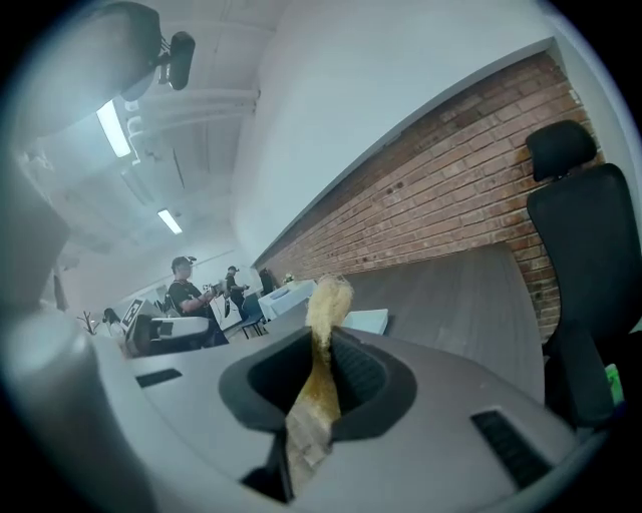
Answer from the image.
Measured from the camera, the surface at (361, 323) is 20 in away.
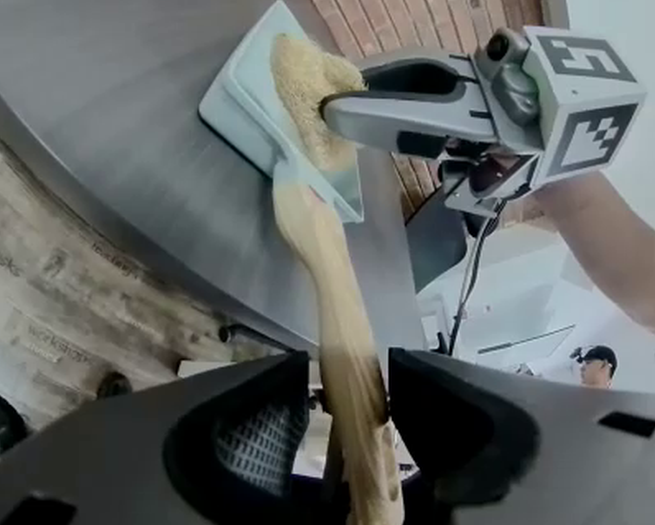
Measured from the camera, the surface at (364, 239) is 13 in away.
